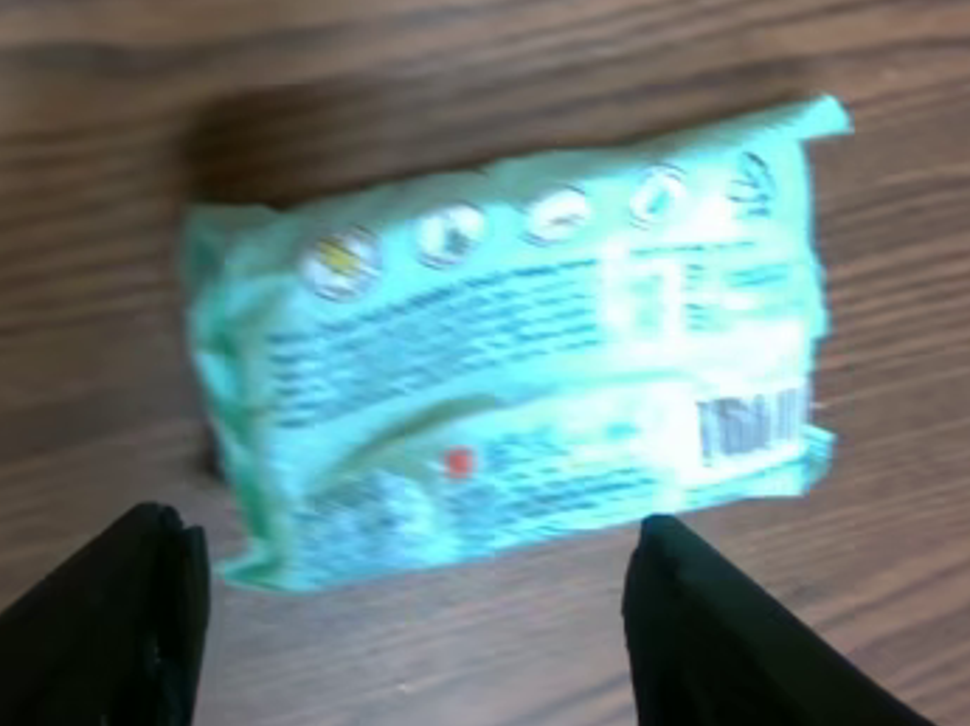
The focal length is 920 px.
<question>To bring the black barcode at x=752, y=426 toward the teal packet at x=507, y=339, should the gripper drag it leftward in the image?</question>
<answer>Yes.</answer>
<question>Moving the black barcode only sideways to close the gap with the teal packet at x=507, y=339, does it go right or left?</question>
<answer>Left.</answer>
